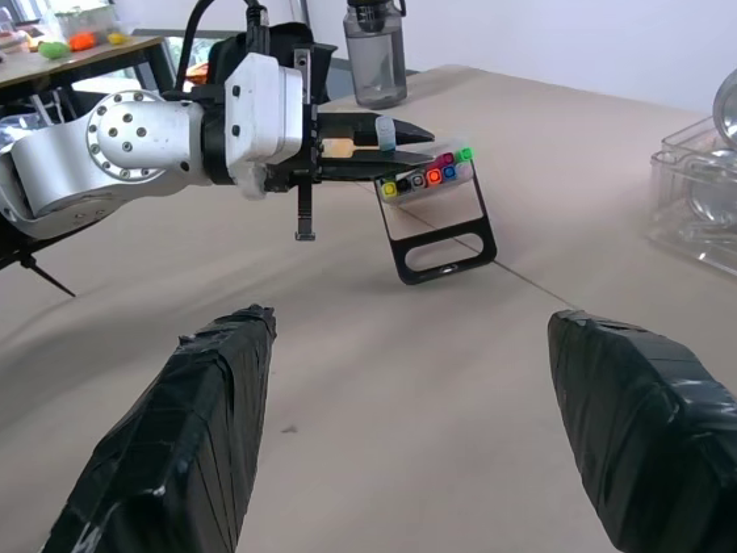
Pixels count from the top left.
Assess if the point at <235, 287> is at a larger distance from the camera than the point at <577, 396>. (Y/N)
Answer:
Y
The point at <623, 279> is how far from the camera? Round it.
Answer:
15 inches
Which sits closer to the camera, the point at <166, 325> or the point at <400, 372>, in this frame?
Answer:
the point at <400, 372>
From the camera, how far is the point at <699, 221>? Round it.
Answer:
15 inches
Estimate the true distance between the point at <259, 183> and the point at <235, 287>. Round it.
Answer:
6 inches
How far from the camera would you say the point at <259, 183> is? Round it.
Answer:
12 inches
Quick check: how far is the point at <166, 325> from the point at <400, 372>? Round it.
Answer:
8 inches
